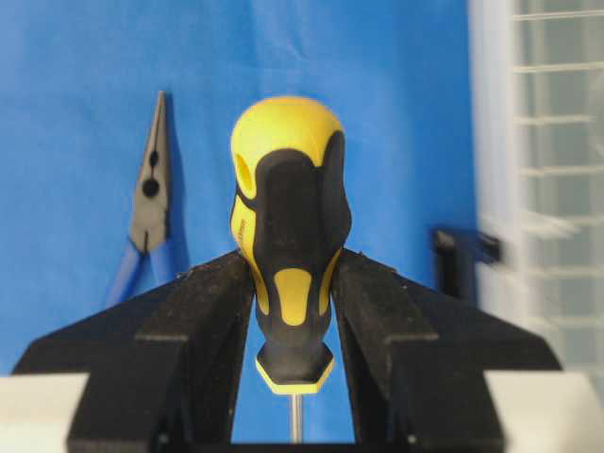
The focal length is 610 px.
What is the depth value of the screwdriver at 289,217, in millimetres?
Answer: Looks like 115 millimetres.
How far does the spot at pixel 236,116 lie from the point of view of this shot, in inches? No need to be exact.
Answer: Close to 12 inches.
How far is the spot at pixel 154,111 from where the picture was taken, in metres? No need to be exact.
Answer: 0.31 metres or so.
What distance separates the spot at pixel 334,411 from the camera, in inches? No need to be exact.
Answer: The camera is 12 inches from the spot at pixel 334,411.
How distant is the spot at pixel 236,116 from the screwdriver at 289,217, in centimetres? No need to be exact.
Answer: Roughly 20 centimetres in a straight line.
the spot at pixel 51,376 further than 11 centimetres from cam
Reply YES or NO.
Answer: NO
